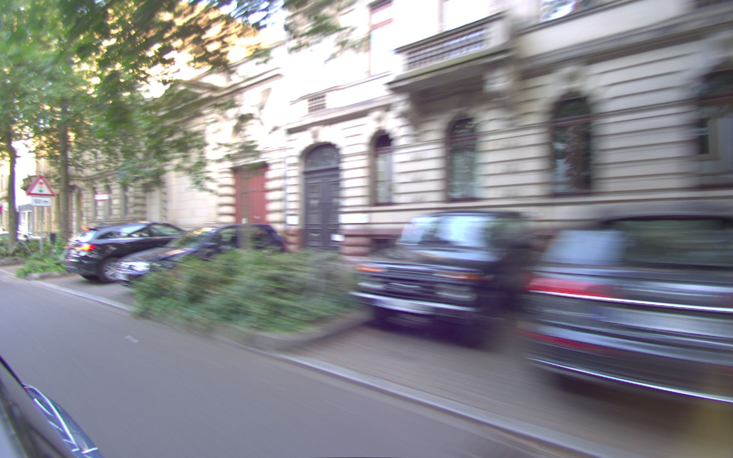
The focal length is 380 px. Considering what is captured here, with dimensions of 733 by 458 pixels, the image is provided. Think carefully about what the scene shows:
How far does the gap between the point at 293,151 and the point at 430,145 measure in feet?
18.2

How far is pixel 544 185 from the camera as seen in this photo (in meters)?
8.65

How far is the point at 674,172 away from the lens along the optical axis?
728 centimetres

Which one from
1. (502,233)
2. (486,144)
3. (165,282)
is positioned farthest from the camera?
(486,144)

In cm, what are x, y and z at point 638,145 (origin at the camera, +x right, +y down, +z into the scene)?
(554, -160, 760)

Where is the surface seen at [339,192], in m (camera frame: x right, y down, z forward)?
(-0.71, -1.16, 12.94)

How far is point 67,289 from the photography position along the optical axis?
9.68m

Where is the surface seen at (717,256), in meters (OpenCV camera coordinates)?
(2.23, 0.18, 2.38)

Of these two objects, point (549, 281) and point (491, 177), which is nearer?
point (549, 281)

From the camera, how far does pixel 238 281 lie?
6.99 m

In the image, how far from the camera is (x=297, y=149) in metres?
13.7

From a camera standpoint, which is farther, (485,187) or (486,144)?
(486,144)

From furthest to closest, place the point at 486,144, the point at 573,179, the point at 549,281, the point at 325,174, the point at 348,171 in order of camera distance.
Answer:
the point at 325,174 → the point at 348,171 → the point at 486,144 → the point at 573,179 → the point at 549,281

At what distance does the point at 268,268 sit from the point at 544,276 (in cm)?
381

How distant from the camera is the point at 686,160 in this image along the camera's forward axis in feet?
23.4

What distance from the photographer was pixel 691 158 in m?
7.14

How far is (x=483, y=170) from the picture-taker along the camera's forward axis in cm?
947

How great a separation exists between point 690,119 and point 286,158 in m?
11.2

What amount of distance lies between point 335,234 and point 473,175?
4988 millimetres

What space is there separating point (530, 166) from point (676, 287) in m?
6.94

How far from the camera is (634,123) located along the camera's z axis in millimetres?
7610

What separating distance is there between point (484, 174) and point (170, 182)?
1584cm

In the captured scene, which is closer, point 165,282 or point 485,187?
point 165,282
